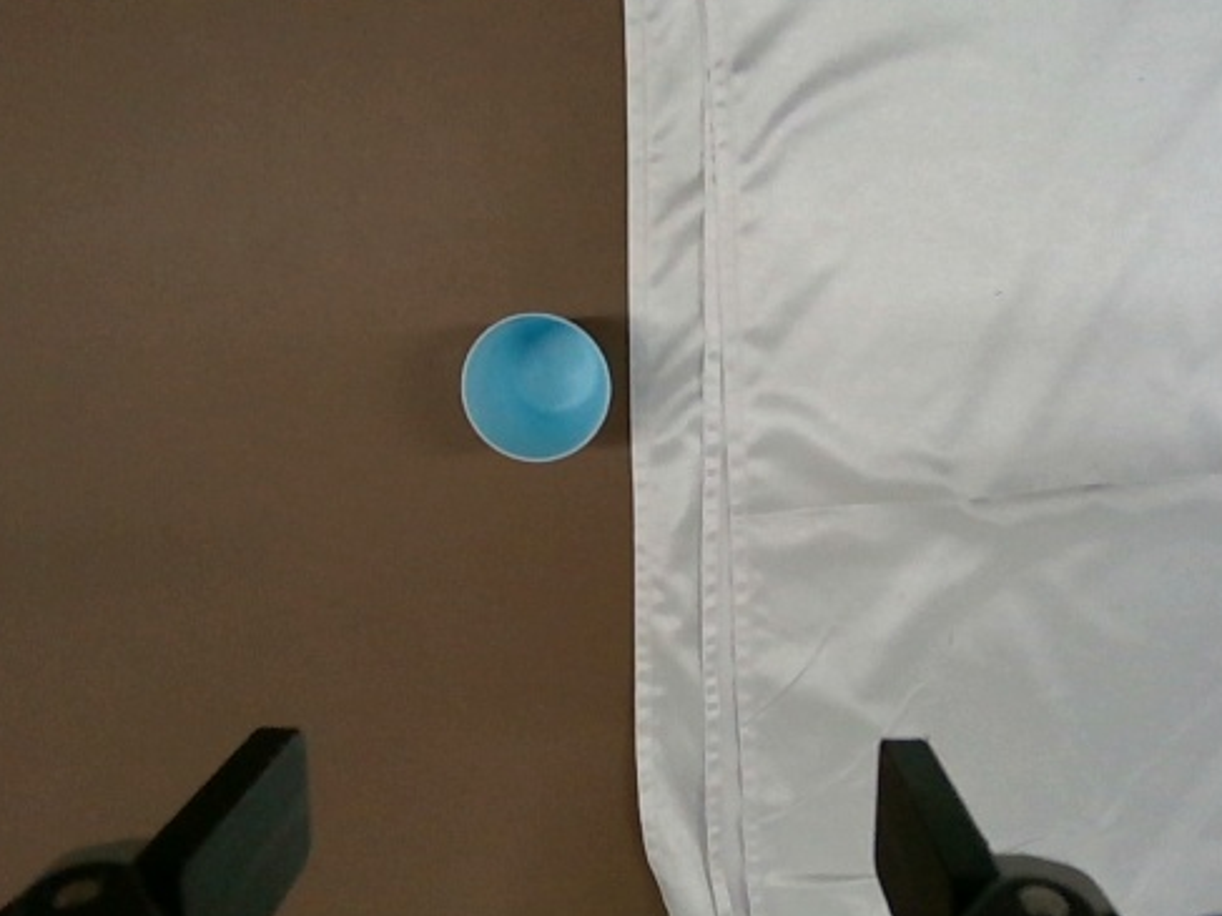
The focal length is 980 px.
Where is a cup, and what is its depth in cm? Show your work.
Position in the image: (538, 387)
Opposite edges: (535, 314), (535, 463)
Size in pixels = 463 - 314 = 149 px
Real size ≈ 8.9 cm
Distance = focal length * real size / size in pixels = 980 * 8.9 / 149 = 58.5 cm
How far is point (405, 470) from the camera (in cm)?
59.1
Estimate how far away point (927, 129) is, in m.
0.55
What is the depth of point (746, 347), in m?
0.57
